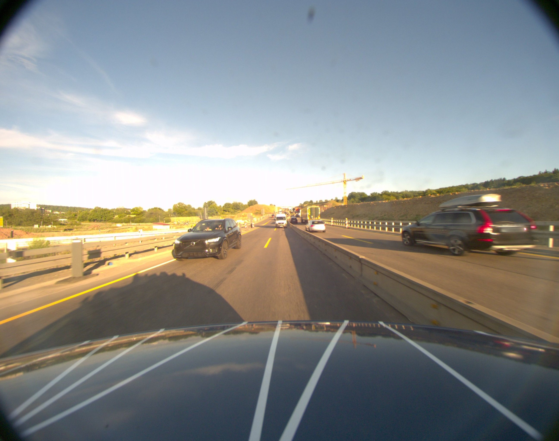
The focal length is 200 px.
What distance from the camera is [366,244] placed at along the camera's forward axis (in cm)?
1258

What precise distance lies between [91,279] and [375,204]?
48778 mm

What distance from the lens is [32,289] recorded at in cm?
532

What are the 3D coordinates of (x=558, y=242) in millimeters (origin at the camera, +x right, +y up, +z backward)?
(7086, -501, -5012)

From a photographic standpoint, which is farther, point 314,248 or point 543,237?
point 314,248

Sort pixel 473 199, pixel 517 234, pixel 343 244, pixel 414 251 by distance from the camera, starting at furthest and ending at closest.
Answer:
pixel 473 199 → pixel 343 244 → pixel 414 251 → pixel 517 234

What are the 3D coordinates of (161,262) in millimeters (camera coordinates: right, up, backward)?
(-5350, -1772, -8806)

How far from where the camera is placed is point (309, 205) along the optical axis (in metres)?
40.3

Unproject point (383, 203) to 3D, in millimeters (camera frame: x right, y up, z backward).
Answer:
(21868, 4005, -41794)

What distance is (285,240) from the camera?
1590 cm

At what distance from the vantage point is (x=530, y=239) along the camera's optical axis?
501 centimetres

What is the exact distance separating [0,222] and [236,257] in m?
102

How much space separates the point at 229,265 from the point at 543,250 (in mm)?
9085

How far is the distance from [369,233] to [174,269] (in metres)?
18.5

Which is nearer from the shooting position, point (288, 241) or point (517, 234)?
point (517, 234)

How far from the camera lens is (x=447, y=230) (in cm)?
759

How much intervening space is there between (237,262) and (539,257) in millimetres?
8963

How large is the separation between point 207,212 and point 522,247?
83.6 feet

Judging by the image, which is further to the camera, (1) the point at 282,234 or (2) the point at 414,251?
(1) the point at 282,234

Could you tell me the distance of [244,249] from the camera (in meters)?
11.8

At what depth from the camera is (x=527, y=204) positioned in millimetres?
5518

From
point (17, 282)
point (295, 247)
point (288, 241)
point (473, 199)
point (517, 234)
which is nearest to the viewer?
point (517, 234)

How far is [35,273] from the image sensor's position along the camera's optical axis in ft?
17.8
